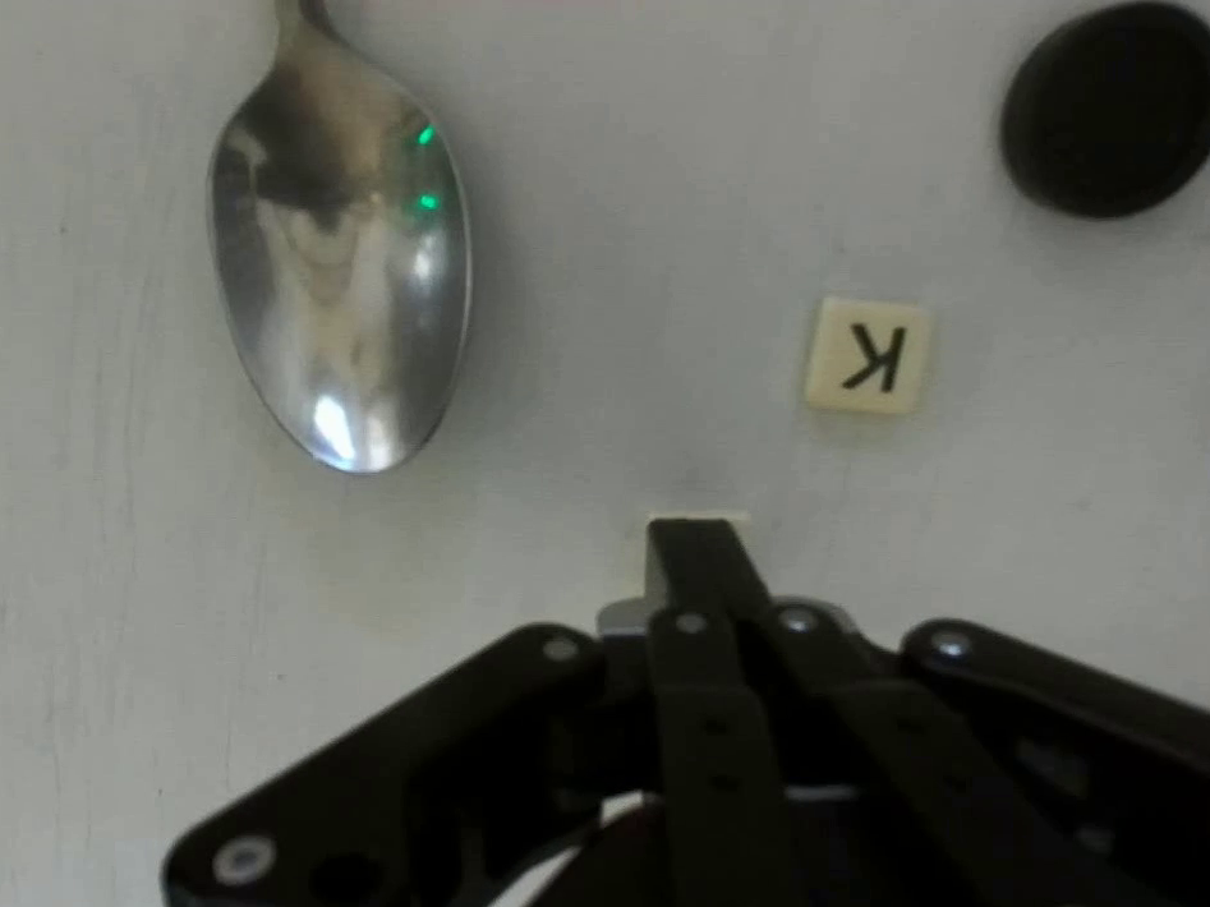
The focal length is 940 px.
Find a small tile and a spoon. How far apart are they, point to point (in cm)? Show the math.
Small tile: pixel (700, 516), depth ≈ 17.2 cm
Spoon: pixel (344, 256), depth ≈ 13.6 cm
Difference across the image ≈ 7.1 cm
Depth difference = 17.2 - 13.6 = 3.6 cm
Total distance = √(difference across the image² + depth difference²) = √(7.1² + 3.6²) = 8.0 cm
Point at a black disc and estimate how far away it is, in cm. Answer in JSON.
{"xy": [1116, 109], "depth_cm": 14.3}
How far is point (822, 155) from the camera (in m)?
0.151
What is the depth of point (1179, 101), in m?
0.142
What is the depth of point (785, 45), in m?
0.145
